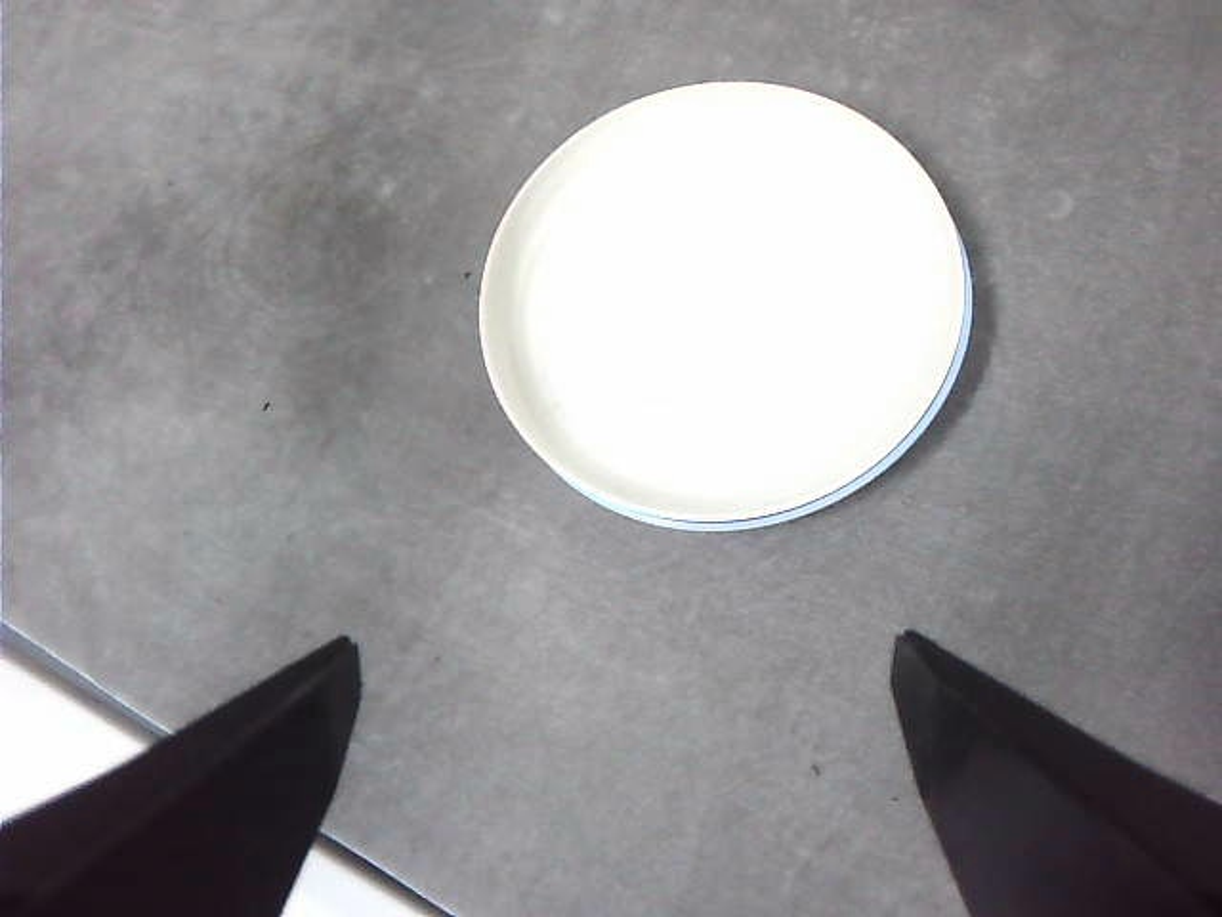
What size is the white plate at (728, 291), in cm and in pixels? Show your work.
Real size: about 20.2 cm
Edge pixels: (509, 413), (941, 197)
Apparent size = sqrt((941 - 509)^2 + (413 - 197)^2) = 483 px
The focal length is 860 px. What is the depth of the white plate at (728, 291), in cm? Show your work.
Distance from the camera = focal length * real size / apparent size = 860 * 20.2 / 483 = 36.0 cm
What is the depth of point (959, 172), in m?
0.391
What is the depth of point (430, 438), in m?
0.409
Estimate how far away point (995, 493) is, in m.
0.337
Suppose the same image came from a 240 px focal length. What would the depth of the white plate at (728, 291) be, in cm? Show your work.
Distance from the camera = focal length * real size / apparent size = 240 * 20.2 / 483 = 10.0 cm
